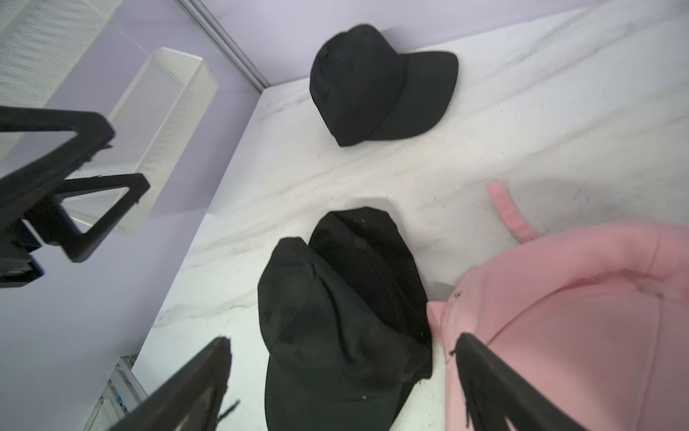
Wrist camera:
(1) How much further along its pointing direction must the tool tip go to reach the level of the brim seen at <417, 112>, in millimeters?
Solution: About 355mm.
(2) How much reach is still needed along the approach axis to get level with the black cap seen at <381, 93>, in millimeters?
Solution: About 372mm.
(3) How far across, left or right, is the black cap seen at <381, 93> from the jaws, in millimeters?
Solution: Right: 64mm.
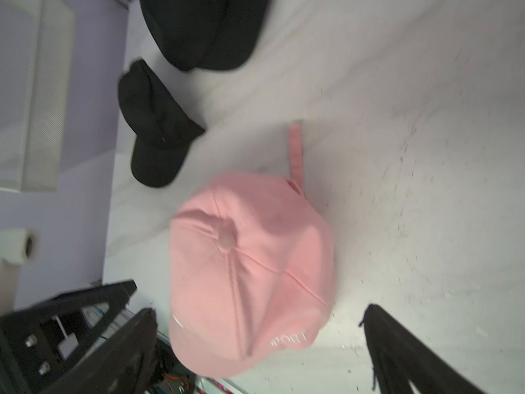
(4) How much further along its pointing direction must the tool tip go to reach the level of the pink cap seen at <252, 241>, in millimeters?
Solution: About 81mm.
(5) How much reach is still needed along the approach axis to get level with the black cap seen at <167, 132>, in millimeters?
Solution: About 324mm.
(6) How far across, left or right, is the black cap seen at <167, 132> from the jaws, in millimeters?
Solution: Left: 162mm.
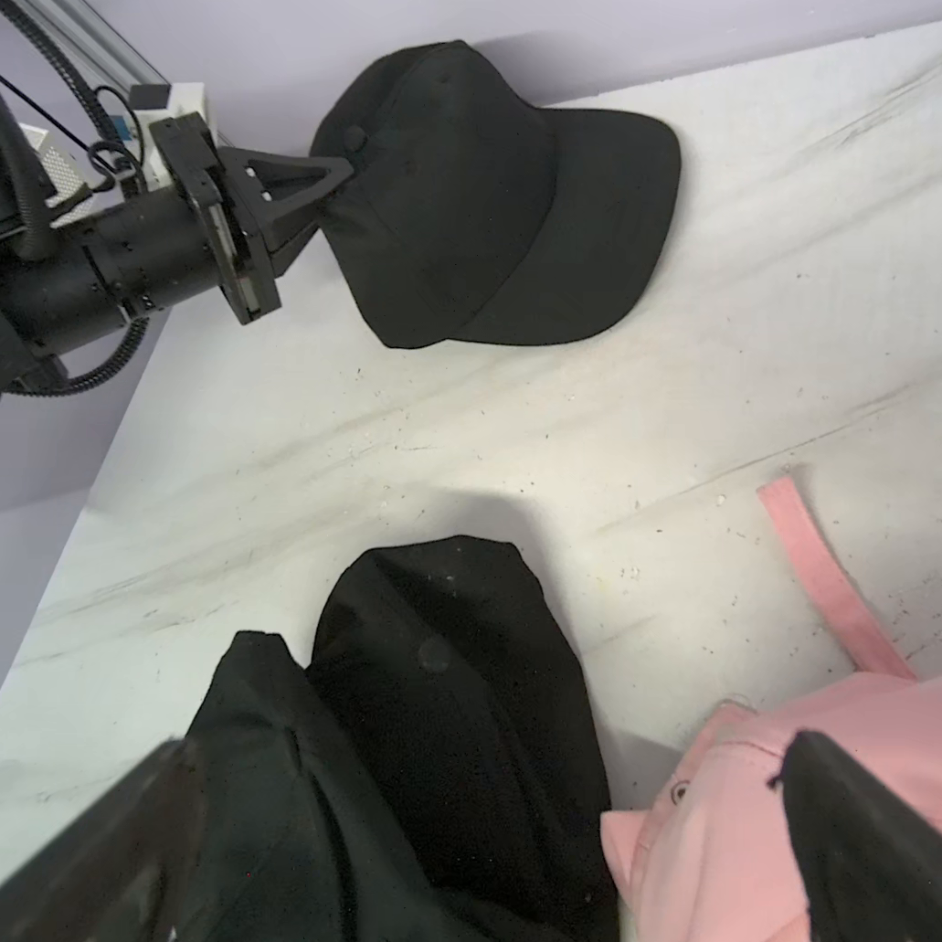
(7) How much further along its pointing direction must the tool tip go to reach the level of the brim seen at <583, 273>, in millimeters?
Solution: About 329mm.
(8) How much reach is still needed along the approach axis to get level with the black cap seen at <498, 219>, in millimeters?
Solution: About 349mm.
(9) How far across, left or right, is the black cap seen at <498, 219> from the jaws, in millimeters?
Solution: Right: 6mm.
